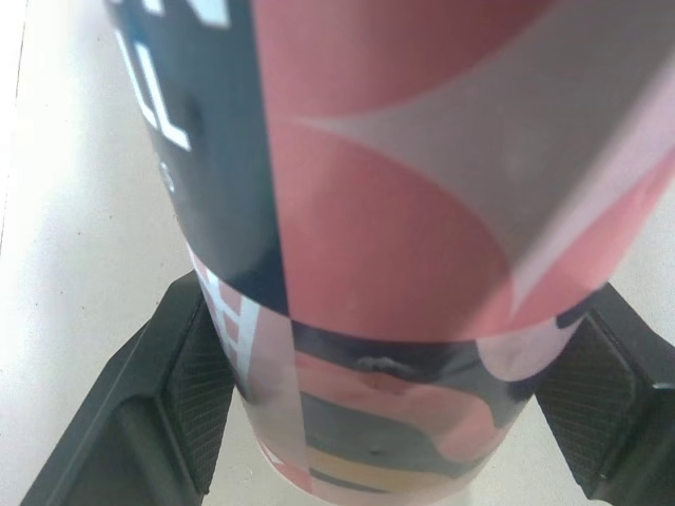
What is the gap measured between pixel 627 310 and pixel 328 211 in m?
0.053

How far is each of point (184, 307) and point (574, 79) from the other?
6.0 centimetres

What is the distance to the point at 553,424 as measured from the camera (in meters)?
0.072

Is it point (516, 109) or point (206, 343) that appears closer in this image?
point (516, 109)

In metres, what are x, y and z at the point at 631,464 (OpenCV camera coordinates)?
(0.042, 0.031, 0.059)

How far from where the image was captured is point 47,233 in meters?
0.138

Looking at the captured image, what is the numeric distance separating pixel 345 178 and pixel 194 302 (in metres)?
0.038

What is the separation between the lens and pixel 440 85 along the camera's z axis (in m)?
0.036

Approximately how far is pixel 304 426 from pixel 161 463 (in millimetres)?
21

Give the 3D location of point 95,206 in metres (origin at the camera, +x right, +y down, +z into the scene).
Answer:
(-0.081, -0.016, 0.138)

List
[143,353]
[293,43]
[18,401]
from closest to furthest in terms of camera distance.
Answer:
1. [293,43]
2. [143,353]
3. [18,401]

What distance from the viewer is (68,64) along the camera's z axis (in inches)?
6.29

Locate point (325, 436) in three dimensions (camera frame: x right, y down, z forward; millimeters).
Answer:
(-2, 28, 62)

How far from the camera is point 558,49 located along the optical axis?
35mm

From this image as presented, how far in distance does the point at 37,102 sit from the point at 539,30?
0.603 ft

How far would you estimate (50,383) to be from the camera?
121mm

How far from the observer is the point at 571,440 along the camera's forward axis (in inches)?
2.70

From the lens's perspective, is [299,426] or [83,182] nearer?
[299,426]

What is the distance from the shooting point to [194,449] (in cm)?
6.3

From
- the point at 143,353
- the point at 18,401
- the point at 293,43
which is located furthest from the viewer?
the point at 18,401

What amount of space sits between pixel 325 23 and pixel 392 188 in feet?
0.053

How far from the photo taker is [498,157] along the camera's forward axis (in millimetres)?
40

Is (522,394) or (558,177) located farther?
(522,394)
